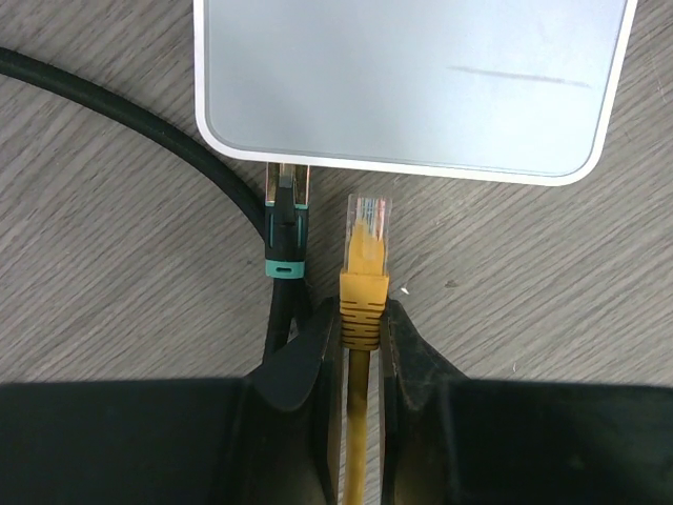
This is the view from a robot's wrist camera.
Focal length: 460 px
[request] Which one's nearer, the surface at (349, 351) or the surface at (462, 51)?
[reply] It's the surface at (462, 51).
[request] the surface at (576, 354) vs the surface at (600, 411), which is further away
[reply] I'd go with the surface at (576, 354).
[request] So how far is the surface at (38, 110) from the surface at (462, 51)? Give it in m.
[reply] ~0.120 m
